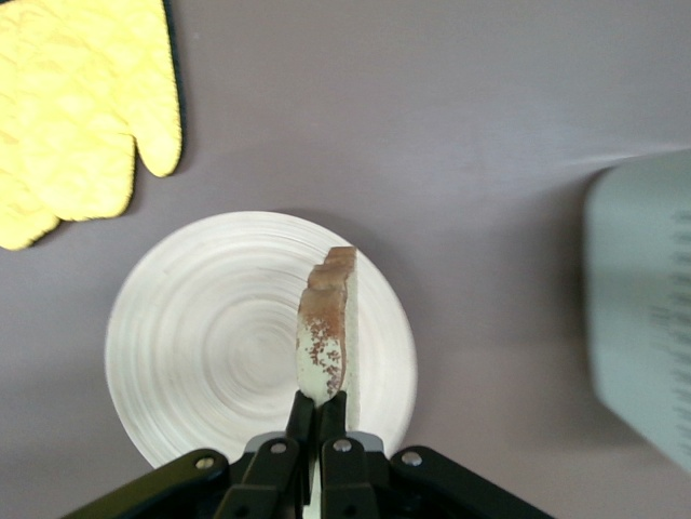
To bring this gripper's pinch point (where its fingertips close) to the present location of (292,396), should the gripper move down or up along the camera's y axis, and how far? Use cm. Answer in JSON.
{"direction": "down", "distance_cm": 8.0}

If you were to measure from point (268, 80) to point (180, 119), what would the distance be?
96 mm

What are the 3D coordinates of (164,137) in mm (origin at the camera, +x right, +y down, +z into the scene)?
(-177, -119, 401)

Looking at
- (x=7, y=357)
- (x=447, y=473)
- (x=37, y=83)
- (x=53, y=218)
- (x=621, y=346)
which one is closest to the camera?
(x=447, y=473)

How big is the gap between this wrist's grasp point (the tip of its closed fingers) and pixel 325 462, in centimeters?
5.4

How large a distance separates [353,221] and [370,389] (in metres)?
0.17

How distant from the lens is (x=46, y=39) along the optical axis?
386 millimetres

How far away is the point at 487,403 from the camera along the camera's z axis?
17.00 inches

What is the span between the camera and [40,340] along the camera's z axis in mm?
455

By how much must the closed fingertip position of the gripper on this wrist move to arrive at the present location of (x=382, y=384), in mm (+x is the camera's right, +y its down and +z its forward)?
(44, 58, 236)

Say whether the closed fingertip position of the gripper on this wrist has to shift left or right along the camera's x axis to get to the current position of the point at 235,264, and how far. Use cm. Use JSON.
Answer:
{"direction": "left", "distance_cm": 9.8}

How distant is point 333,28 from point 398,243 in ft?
0.71

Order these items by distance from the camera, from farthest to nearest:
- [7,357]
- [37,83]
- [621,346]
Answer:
1. [7,357]
2. [37,83]
3. [621,346]

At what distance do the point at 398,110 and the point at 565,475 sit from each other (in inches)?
16.24

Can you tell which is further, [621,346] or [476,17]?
[476,17]

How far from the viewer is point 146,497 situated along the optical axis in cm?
9.6

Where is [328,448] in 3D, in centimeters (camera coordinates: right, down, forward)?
(-0.5, 5.3, 11.7)

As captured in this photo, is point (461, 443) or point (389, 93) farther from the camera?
point (461, 443)

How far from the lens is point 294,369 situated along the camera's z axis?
432mm

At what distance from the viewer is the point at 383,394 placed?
40.0 cm

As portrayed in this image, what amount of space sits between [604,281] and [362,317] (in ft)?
0.72

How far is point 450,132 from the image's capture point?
0.40m

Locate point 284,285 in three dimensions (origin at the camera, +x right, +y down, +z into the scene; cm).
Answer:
(-6.3, 2.4, 41.2)

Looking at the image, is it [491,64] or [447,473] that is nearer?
[447,473]

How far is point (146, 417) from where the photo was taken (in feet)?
1.38

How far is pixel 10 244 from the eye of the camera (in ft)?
1.39

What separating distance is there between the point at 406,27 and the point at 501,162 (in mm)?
157
